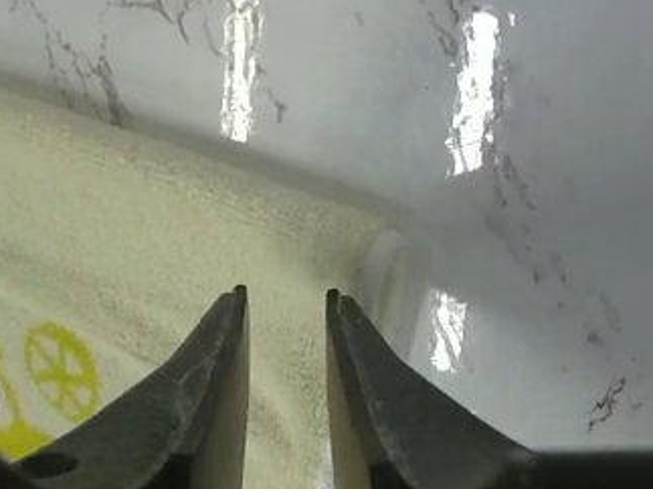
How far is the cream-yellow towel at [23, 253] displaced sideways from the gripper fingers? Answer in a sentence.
Laterally, the cream-yellow towel at [23, 253] lies away from the gripper tips by 7.6 centimetres to the left.
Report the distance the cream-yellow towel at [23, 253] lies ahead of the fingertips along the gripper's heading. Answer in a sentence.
The forward offset of the cream-yellow towel at [23, 253] from the gripper's fingertips along the gripper's axis is 5.7 centimetres.
